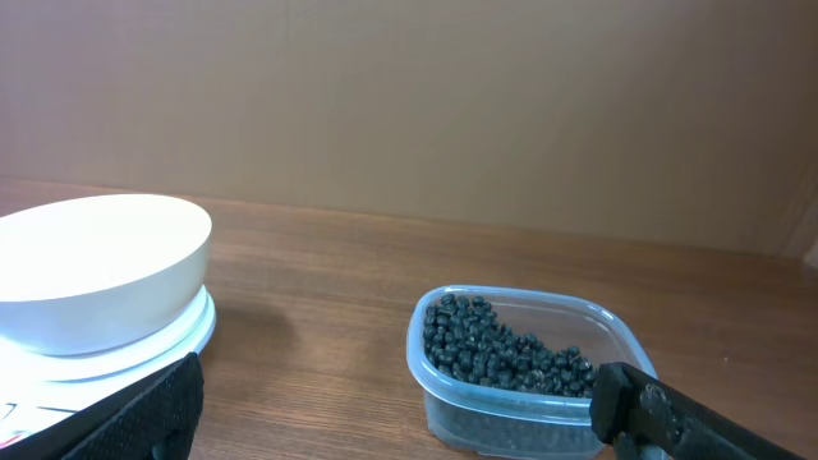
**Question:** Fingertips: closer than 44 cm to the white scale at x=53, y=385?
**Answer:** yes

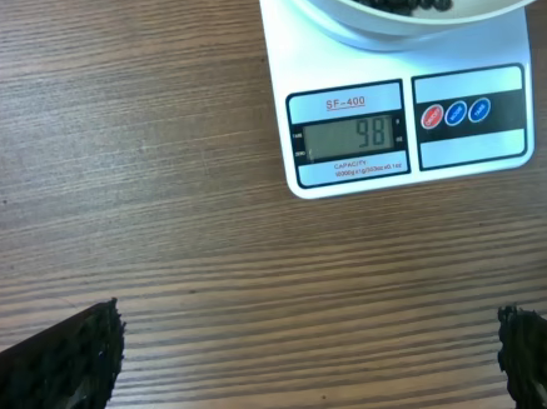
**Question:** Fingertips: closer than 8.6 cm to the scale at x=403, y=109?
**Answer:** no

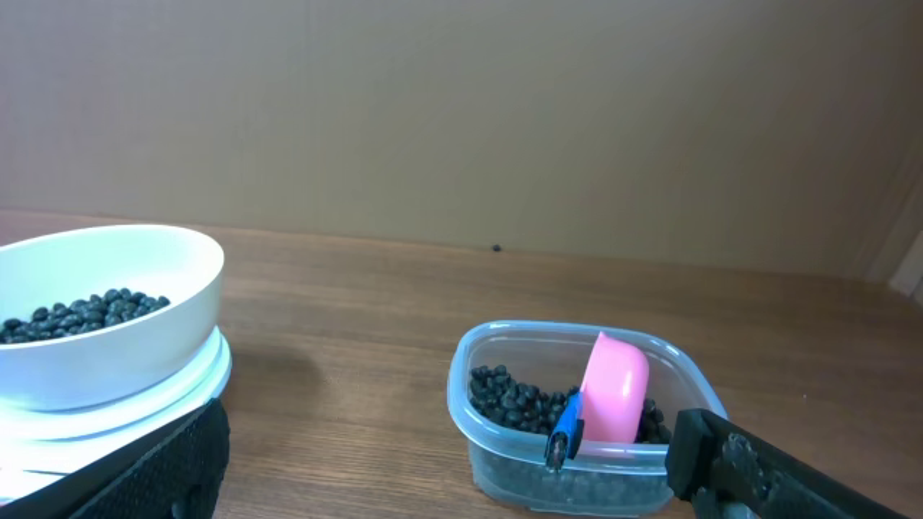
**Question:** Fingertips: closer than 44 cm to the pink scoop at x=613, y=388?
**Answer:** yes

